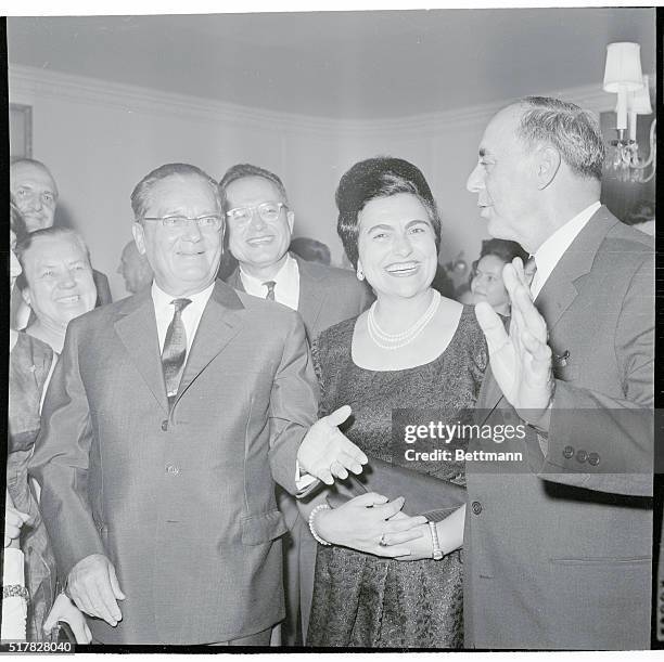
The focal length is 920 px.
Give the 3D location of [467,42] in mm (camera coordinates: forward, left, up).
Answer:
(3010, -441, 942)

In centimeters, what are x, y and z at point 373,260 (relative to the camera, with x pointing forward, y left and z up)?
(294, -13, 22)

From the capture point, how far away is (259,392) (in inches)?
115

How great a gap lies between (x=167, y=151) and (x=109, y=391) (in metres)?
0.81

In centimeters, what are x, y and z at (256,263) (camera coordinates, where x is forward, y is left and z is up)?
(301, 25, 22)

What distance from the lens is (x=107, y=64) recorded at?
309cm

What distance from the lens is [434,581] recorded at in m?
2.87

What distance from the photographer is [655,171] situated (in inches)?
116

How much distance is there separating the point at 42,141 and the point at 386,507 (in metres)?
1.66

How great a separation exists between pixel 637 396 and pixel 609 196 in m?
0.63

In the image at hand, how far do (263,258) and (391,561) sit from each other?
105 centimetres

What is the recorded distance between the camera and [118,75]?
10.2 feet

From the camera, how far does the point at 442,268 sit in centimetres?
293

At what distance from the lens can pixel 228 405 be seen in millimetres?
2922

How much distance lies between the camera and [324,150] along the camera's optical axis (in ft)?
9.85

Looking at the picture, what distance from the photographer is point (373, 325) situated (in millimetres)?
2949

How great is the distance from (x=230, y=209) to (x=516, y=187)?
0.92m

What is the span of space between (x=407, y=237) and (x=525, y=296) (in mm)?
544
